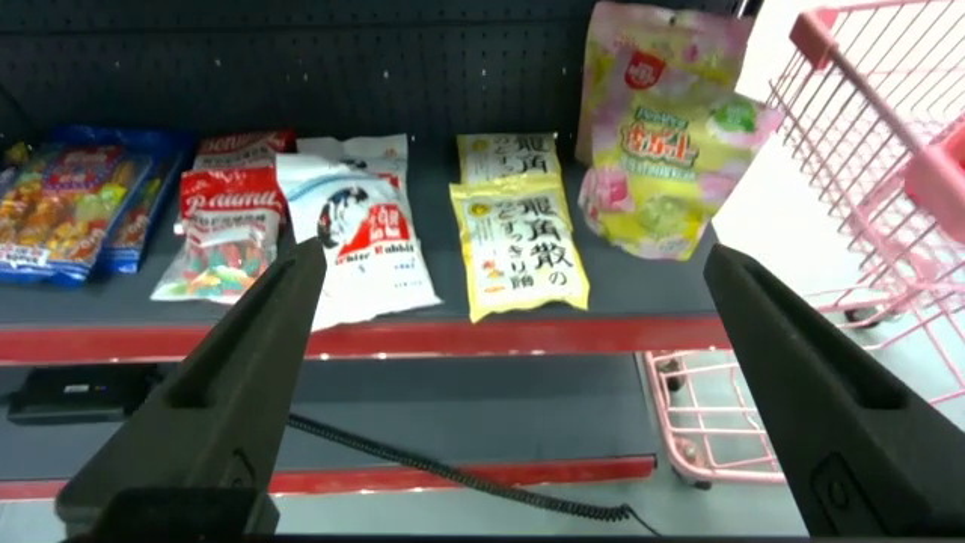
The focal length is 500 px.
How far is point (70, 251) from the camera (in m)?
0.511
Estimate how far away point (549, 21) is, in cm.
55.2
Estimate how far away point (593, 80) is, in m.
0.556
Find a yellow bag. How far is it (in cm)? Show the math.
Location: (520, 257)
Edge pixels: (463, 255), (571, 238)
Apparent span = √((571 − 463)² + (255 − 238)²) = 109 px
Real span ≈ 12.0 cm
Depth = focal length × real span / apparent span = 500 × 12.0 / 109 = 55.0 cm
